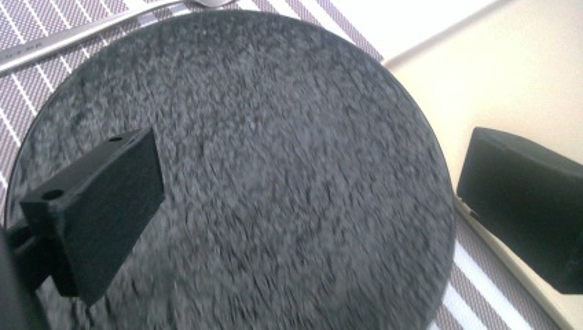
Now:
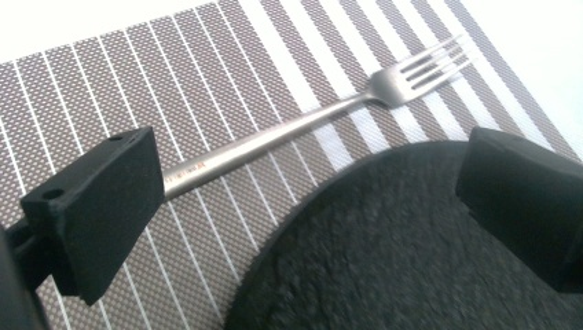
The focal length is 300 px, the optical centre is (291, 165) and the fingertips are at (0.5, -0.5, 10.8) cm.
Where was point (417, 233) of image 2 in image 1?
[213, 75]
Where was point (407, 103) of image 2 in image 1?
[223, 5]
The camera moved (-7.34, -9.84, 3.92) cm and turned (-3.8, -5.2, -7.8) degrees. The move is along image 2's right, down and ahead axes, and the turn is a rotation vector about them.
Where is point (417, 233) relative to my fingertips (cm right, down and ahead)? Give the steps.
Same point in image 1: (213, 75)
Lens distortion: small
With the camera's turn undone = (213, 75) rotated by (3.8, 5.2, 7.8) degrees = (254, 47)
Parallax in y = 47 - 233 = -186 px
Pixels from centre = 47 - 165 = -118 px
Depth = (focal length * move down - pixels from centre * move ahead) / parallax = (300 * (-9.84) - (-118) * 3.92) / (-186) = (-2952 - (-462.56)) / (-186) = -2489.44 / (-186) = 13.4 cm
Right of the camera = (x - centre x) * depth / focal length = (417 - 291) * 13.4 / 300 = 5.6 cm
Down from the camera = (y - centre y) * depth / focal length = (233 - 165) * 13.4 / 300 = 3.0 cm
Offset = (right, down, depth) - fingertips = (5.6, 3.0, 13.4) - (0.5, -0.5, 10.8) = (5.1, 3.5, 2.6) cm
Would the fingertips close on that exact spot? no
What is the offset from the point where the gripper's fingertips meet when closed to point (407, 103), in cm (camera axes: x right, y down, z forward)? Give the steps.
Same point in image 1: (223, 5)
Lens distortion: small
With the camera's turn undone = (223, 5) rotated by (3.8, 5.2, 7.8) degrees = (273, -25)
Parallax in x = 273 - 407 = -134 px
Pixels from centre = 273 - 291 = -18 px
Depth = (focal length * move right - pixels from centre * move ahead) / parallax = (300 * (-7.34) - (-18) * 3.92) / (-134) = (-2202 - (-70.56)) / (-134) = -2131.44 / (-134) = 15.9 cm
Right of the camera = (x - centre x) * depth / focal length = (407 - 291) * 15.9 / 300 = 6.1 cm
Down from the camera = (y - centre y) * depth / focal length = (103 - 165) * 15.9 / 300 = -3.3 cm
Offset = (right, down, depth) - fingertips = (6.1, -3.3, 15.9) - (0.5, -0.5, 10.8) = (5.6, -2.8, 5.1) cm
Would the fingertips close on that exact spot? no
